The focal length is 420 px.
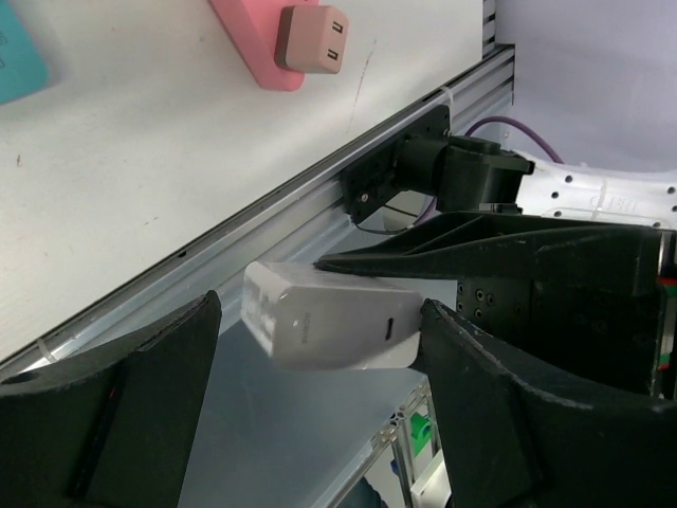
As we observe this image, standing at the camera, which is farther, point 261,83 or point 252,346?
point 252,346

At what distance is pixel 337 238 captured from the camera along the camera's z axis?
0.479 metres

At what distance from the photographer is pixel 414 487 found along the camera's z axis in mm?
928

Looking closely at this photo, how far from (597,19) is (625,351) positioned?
0.565 meters

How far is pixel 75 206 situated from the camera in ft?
0.912

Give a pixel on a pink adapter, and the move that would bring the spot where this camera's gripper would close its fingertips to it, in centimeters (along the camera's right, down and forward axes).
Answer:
[309,36], offset (-1.3, -17.0, 13.5)

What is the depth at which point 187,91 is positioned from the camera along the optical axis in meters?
0.305

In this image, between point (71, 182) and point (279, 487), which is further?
point (279, 487)

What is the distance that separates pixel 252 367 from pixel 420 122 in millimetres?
347

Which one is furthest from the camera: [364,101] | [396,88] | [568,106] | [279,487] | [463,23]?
[568,106]

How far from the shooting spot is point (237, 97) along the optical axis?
0.335 metres

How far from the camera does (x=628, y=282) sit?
0.412 ft

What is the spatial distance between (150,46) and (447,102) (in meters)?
0.382

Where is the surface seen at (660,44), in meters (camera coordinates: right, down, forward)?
(0.392, -0.257, 0.497)

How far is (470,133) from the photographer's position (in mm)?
602

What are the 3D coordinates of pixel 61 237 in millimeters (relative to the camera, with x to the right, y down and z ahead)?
(-187, -13, 279)

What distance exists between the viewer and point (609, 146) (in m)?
0.604

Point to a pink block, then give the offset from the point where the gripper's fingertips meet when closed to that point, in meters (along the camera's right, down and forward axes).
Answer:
[255, 43], offset (-0.053, -0.172, 0.149)

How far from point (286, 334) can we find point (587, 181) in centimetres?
38.3
